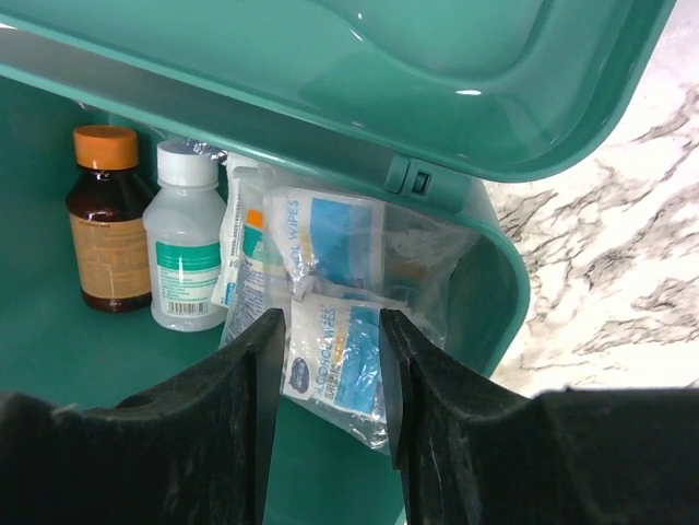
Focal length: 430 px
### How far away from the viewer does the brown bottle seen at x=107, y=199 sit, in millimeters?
It's about 220 millimeters away.

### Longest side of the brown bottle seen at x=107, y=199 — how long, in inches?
It comes to about 4.0 inches.

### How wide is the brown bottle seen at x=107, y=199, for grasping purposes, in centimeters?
I'd say 3.5 centimeters.

